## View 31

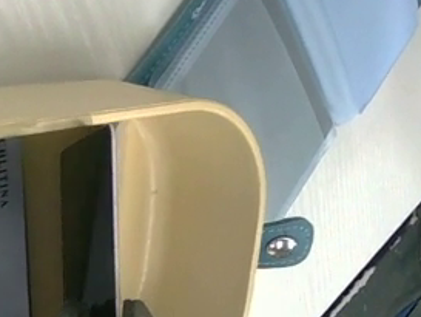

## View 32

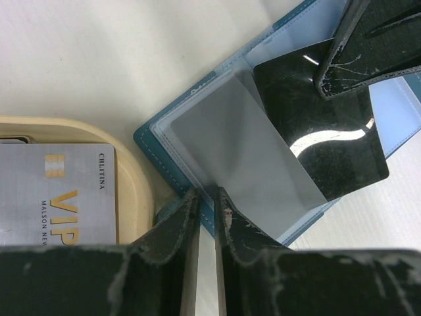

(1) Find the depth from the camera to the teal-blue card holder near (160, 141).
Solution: 5.7 inches
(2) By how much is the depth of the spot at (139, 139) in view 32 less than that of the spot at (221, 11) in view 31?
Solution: 2.8 inches
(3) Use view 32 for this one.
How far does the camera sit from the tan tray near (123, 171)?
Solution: 5.5 inches
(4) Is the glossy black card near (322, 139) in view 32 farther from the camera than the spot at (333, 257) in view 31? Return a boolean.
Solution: false
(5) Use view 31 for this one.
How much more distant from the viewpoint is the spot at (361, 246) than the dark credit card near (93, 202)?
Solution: 8.6 inches
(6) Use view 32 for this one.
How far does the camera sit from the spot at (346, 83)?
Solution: 5.4 inches
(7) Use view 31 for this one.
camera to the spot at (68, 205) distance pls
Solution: 6.1 inches
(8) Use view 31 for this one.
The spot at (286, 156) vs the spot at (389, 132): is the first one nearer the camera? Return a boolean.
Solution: true
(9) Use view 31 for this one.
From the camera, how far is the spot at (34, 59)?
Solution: 6.9 inches
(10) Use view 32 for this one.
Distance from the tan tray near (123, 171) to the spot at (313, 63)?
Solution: 4.4 inches
